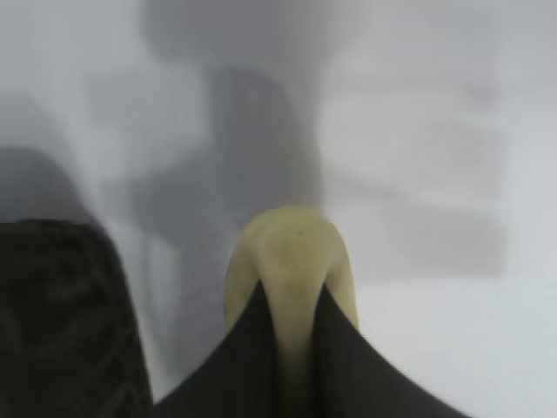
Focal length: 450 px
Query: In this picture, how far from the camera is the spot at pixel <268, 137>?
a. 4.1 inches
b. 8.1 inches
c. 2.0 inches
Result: b.
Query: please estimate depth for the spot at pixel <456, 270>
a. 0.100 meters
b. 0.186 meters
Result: b.
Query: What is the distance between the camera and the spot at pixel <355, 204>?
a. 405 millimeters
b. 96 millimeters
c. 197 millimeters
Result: c.
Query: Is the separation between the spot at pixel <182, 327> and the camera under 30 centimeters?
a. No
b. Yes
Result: b.
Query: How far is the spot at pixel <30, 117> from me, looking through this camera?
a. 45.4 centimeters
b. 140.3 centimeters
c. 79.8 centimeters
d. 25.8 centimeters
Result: d.
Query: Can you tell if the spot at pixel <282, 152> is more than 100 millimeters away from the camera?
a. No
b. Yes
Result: b.
